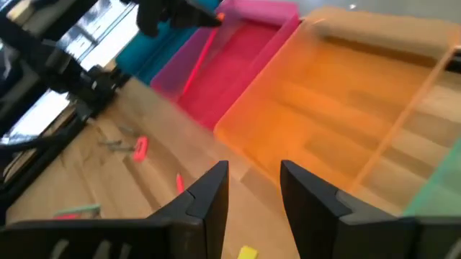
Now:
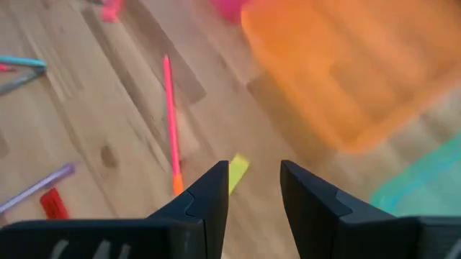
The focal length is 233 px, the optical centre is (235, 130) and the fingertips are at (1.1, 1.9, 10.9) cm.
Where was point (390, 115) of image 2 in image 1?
[365, 164]
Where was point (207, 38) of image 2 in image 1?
[206, 153]
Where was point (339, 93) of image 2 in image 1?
[317, 162]
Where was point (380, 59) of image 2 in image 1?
[342, 123]
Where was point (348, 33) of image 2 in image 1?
[310, 112]
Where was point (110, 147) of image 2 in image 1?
out of view
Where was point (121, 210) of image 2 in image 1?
out of view
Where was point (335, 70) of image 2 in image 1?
[308, 144]
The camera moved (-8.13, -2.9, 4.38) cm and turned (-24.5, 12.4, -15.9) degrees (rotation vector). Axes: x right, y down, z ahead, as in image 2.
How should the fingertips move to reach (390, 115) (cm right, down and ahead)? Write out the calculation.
Same point in image 1: (365, 164)
Lens distortion: small
Corrected for the turn = (365, 164) rotated by (24.5, -12.4, 15.9) degrees = (306, 90)
Parallax in x = 306 - 390 = -84 px
Pixels from centre = 306 - 235 = 71 px
Depth = (focal length * move right - pixels from centre * move ahead) / parallax = (233 * (-8.13) - 71 * 4.38) / (-84) = (-1894.29 - 310.98) / (-84) = -2205.27 / (-84) = 26.3 cm
Right of the camera ≈ 17.7 cm
Down from the camera ≈ -1.7 cm
From the fingertips = (right, down, depth) - fingertips = (17.7, -1.7, 26.3) - (1.1, 1.9, 10.9) = (16.6, -3.6, 15.4) cm
Would the fingertips close on that exact spot? no
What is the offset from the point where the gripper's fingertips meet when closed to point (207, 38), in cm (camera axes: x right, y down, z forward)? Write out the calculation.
Same point in image 1: (206, 153)
Lens distortion: small
Corrected for the turn = (206, 153) rotated by (24.5, -12.4, 15.9) degrees = (158, 32)
Parallax in x = 158 - 207 = -49 px
Pixels from centre = 158 - 235 = -77 px
Depth = (focal length * move right - pixels from centre * move ahead) / parallax = (233 * (-8.13) - (-77) * 4.38) / (-49) = (-1894.29 - (-337.26)) / (-49) = -1557.03 / (-49) = 31.8 cm
Right of the camera = (x - centre x) * depth / focal length = (207 - 235) * 31.8 / 233 = -3.8 cm
Down from the camera = (y - centre y) * depth / focal length = (38 - 130) * 31.8 / 233 = -12.6 cm
From the fingertips = (right, down, depth) - fingertips = (-3.8, -12.6, 31.8) - (1.1, 1.9, 10.9) = (-4.9, -14.5, 20.9) cm
Would the fingertips close on that exact spot? no
